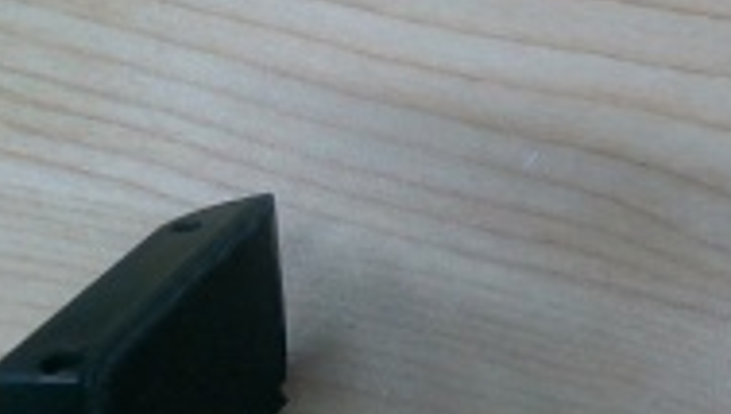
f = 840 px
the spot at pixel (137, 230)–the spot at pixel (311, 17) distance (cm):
4.0
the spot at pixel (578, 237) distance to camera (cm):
10.6
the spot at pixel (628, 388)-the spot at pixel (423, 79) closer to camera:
spot at pixel (628, 388)
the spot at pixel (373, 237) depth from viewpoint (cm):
11.2
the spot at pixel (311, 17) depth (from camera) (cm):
13.1
